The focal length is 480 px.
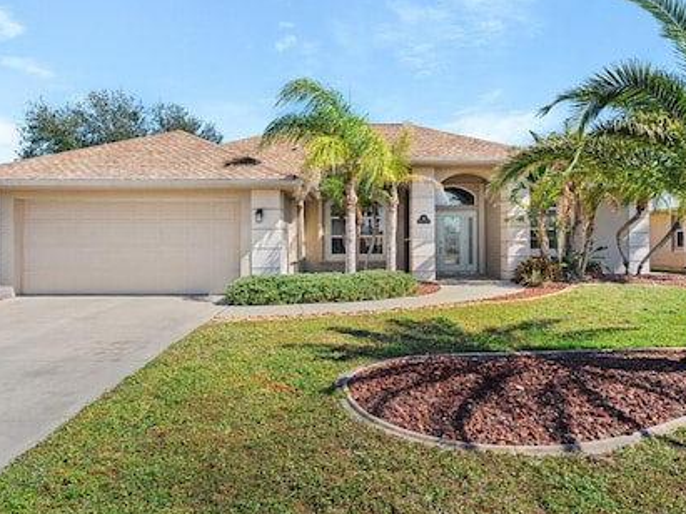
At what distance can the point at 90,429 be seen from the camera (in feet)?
14.7

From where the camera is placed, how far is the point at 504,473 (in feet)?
11.3

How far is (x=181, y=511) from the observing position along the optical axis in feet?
10.3

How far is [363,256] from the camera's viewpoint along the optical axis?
680 inches

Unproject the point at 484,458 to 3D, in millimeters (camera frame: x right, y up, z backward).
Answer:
(1091, -1537, -3676)

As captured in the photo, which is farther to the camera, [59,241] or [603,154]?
[59,241]

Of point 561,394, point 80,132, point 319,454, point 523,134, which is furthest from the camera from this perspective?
point 80,132

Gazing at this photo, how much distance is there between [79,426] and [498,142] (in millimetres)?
15879

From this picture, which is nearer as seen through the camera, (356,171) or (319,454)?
(319,454)

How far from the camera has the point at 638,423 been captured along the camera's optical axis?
13.6ft

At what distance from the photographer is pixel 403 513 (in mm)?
3029

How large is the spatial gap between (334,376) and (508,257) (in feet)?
36.8

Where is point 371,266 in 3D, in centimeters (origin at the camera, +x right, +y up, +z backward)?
(104, -32, -1724)

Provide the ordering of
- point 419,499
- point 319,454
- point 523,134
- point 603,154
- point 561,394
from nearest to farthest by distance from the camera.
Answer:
point 419,499, point 319,454, point 561,394, point 603,154, point 523,134

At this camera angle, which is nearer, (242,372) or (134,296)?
(242,372)

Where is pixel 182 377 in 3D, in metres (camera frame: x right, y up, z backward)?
(-1.95, -1.47, -5.96)

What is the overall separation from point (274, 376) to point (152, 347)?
2.75 metres

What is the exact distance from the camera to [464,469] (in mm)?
3516

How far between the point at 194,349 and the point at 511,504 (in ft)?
17.7

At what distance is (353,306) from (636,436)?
7619 millimetres

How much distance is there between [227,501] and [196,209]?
11.1m

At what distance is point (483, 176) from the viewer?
53.0 feet

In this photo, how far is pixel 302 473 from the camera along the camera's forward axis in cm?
355
